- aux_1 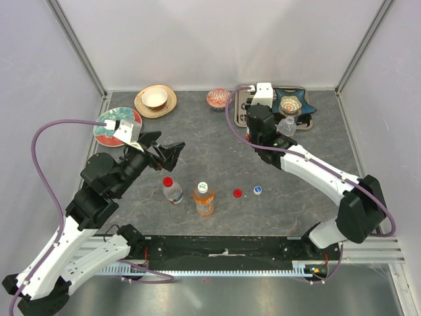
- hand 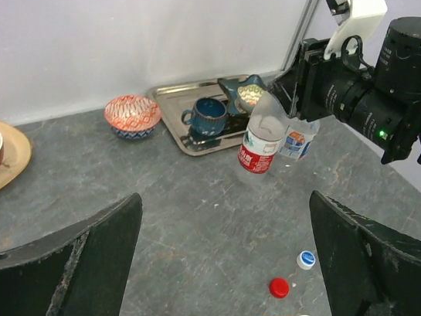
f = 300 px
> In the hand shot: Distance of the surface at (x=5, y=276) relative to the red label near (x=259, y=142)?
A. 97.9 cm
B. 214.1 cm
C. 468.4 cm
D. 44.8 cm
D. 44.8 cm
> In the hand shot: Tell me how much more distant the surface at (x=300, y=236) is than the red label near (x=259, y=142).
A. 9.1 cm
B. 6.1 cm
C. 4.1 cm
A. 9.1 cm
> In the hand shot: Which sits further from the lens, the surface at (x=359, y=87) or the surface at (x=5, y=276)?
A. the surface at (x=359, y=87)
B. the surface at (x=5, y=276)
A. the surface at (x=359, y=87)
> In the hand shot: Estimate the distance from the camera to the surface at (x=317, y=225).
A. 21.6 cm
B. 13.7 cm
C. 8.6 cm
B. 13.7 cm
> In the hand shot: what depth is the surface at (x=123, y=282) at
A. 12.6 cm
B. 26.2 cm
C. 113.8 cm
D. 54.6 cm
A. 12.6 cm
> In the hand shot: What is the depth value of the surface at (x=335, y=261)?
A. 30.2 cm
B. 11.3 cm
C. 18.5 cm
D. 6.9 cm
B. 11.3 cm
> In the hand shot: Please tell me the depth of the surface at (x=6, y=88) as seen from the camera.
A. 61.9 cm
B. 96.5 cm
A. 61.9 cm
